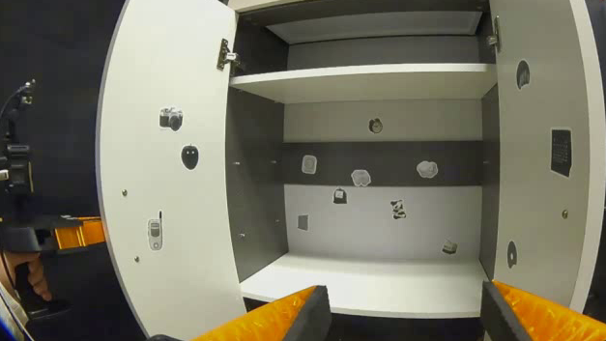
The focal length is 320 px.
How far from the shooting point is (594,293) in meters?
0.672

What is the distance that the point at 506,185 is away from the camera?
34.7cm

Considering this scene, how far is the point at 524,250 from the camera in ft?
0.869

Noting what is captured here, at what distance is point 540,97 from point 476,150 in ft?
1.532

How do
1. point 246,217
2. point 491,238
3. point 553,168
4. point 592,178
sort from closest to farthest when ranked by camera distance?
1. point 592,178
2. point 553,168
3. point 491,238
4. point 246,217

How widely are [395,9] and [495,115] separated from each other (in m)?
0.299

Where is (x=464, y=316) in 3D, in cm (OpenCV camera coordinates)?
(25.0, 29.3, 42.3)

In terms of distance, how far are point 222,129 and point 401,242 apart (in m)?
0.520

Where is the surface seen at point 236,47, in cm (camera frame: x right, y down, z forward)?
(-14.1, -25.5, 54.3)

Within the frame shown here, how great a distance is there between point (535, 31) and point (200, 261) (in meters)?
0.570

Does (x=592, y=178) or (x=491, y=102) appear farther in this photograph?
(x=491, y=102)

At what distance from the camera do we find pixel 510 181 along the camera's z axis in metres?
0.330

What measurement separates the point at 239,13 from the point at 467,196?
2.243ft

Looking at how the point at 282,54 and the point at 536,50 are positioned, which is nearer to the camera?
the point at 536,50

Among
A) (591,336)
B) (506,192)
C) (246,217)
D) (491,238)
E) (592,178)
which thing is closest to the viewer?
(591,336)

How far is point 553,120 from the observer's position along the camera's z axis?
195mm

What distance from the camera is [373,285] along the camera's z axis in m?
0.579

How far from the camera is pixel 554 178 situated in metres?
0.197

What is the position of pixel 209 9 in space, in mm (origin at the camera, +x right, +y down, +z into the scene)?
(-175, -283, 429)

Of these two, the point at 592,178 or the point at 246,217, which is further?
the point at 246,217

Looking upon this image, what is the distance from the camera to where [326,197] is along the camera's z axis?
0.790 metres

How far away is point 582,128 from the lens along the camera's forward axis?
0.476 feet

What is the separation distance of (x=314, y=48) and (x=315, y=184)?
39.6 centimetres
